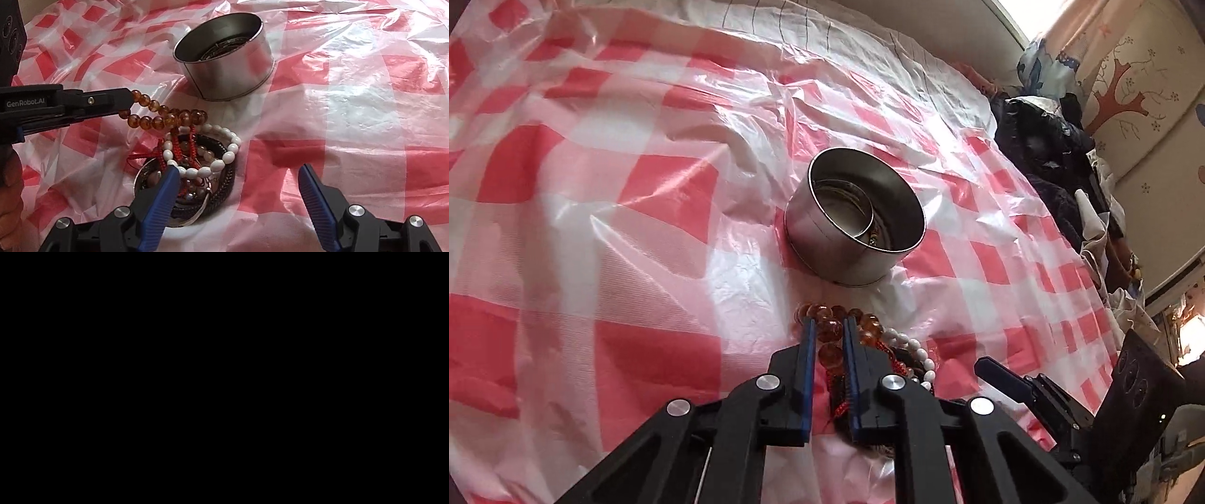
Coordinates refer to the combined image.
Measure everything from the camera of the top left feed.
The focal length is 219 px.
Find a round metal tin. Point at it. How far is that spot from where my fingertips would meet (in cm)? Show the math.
Where the fingertips would meet: at (240, 174), depth ~ 12.9 cm
Round metal tin: at (235, 77), depth ~ 19.6 cm
Forward = object depth - fingertip depth = 19.6 - 12.9 = 6.7 cm
Right of the fingertips ~ -0.5 cm
Down from the fingertips ~ -7.0 cm
Total distance = sqrt(forward**2 + right**2 + down**2) = sqrt(6.7**2 + (-0.5)**2 + (-7.0)**2) = 9.7 cm
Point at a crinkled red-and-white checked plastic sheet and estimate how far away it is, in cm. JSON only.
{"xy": [362, 97], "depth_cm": 15.1}
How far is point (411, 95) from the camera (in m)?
0.137
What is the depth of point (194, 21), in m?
0.300
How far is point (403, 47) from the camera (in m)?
0.176
